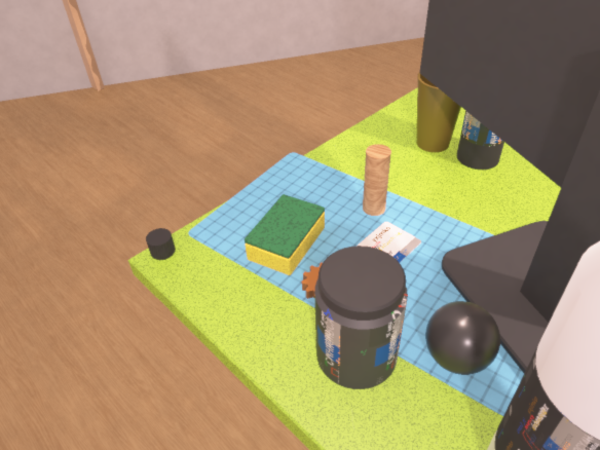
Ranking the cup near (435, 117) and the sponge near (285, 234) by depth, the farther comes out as the cup.
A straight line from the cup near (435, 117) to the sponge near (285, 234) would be 11.2 inches long.
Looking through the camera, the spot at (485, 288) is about 21.4 inches away.
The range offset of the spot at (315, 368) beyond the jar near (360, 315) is 3.7 inches.
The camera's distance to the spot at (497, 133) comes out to 21.4 inches.
